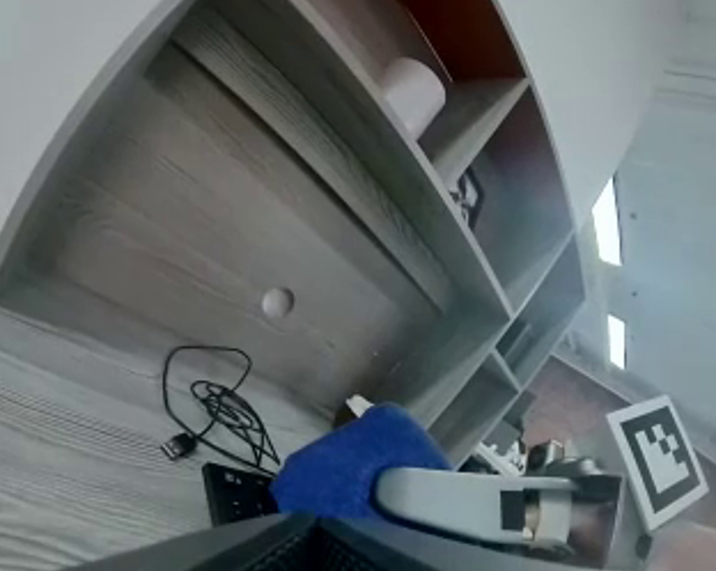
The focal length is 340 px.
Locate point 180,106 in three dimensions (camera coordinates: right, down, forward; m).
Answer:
(-0.185, -0.202, 0.335)

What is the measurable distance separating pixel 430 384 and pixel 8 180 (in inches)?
26.58

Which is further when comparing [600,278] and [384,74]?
[600,278]

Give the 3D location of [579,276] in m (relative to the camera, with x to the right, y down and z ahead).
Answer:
(0.491, -0.034, 0.724)

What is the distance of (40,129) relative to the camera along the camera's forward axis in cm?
25.9

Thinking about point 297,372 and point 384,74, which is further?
point 297,372

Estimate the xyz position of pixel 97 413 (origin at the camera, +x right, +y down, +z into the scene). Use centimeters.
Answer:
(-17.6, 8.2, 18.3)

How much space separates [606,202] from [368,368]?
224.1 cm

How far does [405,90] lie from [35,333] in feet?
1.401

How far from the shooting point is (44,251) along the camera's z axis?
290mm

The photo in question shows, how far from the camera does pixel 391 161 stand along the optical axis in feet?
1.332

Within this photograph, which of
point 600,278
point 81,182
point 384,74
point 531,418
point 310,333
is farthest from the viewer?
point 531,418

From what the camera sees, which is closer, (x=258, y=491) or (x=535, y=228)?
(x=258, y=491)

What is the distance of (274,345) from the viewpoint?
1.671ft

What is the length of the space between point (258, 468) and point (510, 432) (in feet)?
8.757

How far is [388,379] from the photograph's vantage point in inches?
26.57

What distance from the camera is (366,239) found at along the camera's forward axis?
0.536 m

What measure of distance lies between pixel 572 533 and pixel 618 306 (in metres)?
4.455

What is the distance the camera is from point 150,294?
38.0cm

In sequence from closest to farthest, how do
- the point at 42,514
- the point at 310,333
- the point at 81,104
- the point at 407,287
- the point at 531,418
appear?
the point at 42,514
the point at 81,104
the point at 310,333
the point at 407,287
the point at 531,418

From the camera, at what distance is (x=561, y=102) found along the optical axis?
732 millimetres

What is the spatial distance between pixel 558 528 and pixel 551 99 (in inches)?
33.48

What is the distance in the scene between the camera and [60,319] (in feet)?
0.796
